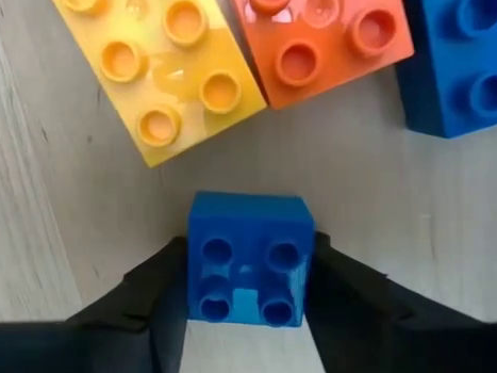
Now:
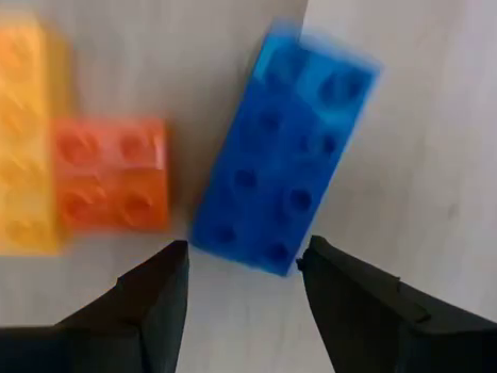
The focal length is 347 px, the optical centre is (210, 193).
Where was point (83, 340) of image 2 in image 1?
on the gripper
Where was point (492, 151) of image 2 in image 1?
out of view
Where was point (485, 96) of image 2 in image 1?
out of view
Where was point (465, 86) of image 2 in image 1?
out of view
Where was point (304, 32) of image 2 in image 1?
out of view
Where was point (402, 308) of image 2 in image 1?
on the gripper
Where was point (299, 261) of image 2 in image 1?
on the gripper
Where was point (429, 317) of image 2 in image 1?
on the gripper
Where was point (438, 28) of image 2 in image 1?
out of view
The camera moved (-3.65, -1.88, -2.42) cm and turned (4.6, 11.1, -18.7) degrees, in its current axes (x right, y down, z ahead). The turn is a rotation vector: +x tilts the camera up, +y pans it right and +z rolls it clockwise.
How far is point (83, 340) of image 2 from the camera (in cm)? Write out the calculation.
In image 1: it moves with the camera, so can't triangulate
Estimated depth ≈ 4.1 cm
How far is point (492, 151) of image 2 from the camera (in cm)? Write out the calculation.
In image 1: out of view, so can't triangulate
Estimated depth ≈ 11.3 cm
